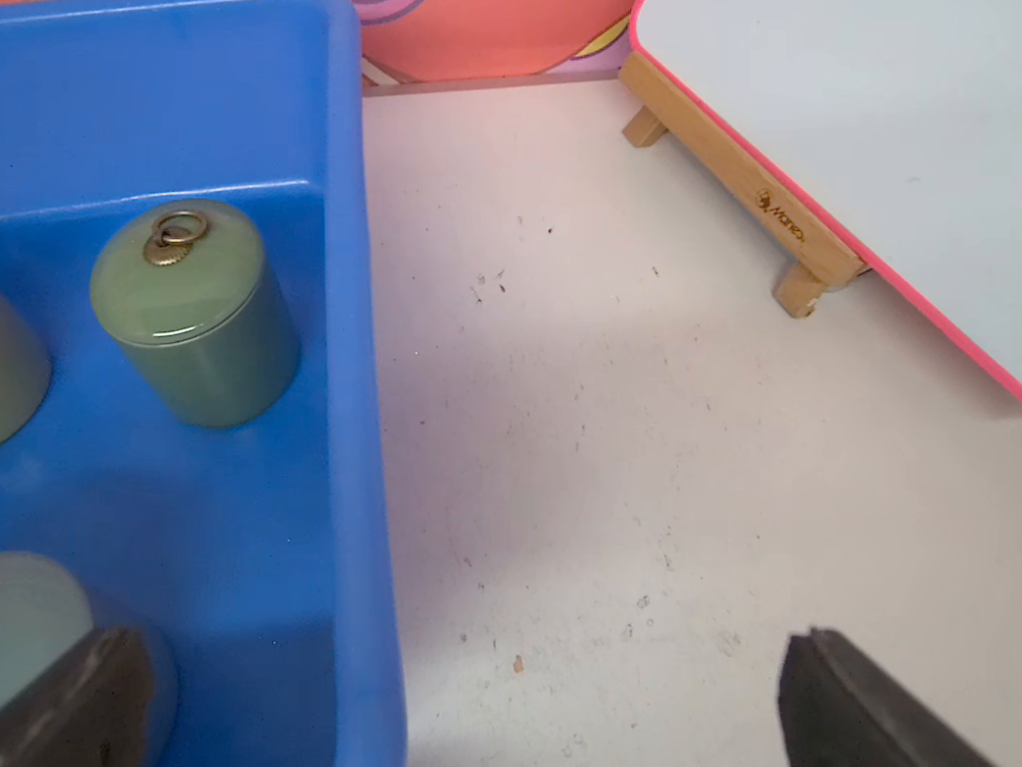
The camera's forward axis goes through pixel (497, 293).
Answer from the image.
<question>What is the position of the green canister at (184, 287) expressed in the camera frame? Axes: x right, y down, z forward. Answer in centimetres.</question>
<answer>[-13.3, -0.2, 30.0]</answer>
